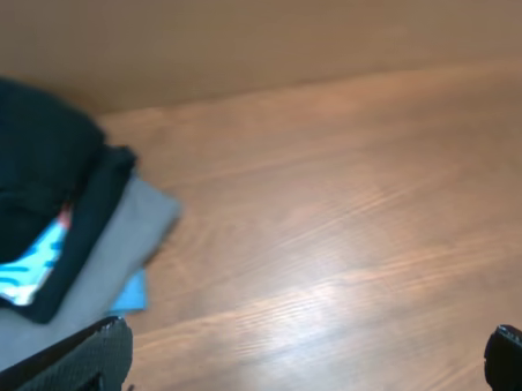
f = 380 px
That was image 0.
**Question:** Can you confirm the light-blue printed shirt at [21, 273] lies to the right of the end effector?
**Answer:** no

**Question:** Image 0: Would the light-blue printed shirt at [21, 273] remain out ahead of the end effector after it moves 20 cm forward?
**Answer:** yes

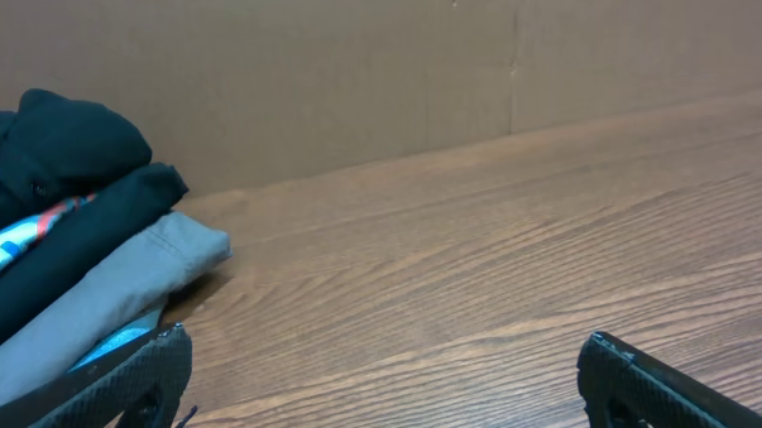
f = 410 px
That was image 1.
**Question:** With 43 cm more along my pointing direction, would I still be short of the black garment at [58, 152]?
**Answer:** no

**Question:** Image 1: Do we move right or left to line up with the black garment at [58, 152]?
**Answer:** The answer is left.

